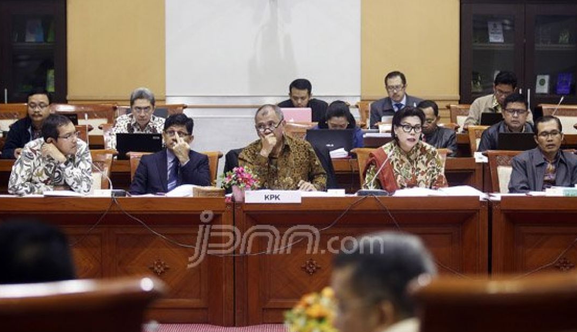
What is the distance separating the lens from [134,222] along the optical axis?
9.85m

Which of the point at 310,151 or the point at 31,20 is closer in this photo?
the point at 310,151

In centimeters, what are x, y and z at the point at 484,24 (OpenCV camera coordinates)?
(200, -144, 2015)

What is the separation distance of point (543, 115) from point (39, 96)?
466 centimetres

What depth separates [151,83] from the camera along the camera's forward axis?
19.8 meters

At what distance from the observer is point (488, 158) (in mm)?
12139

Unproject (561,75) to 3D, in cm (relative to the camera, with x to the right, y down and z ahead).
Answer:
(280, -93, 2025)

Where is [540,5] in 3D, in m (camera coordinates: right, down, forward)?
(2.58, -1.65, 20.19)

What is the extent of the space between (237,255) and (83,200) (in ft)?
2.66

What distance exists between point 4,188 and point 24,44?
6900 mm

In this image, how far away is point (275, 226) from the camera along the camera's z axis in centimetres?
985

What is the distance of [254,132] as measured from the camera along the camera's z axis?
1944 cm

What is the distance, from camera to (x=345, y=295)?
293cm

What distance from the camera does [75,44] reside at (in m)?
20.0

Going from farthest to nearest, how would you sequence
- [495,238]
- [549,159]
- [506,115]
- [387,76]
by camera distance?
[387,76] → [506,115] → [549,159] → [495,238]

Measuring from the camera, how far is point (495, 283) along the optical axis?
8.11 feet

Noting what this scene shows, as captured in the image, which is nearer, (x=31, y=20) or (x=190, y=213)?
(x=190, y=213)

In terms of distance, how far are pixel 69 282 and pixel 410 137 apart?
28.4 ft

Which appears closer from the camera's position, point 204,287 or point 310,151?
point 204,287

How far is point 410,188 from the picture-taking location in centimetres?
1110

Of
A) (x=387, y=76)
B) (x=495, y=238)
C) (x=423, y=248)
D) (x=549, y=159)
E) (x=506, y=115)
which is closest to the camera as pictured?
(x=423, y=248)

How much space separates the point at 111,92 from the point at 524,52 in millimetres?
4240

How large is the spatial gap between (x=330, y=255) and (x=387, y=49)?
10226 mm
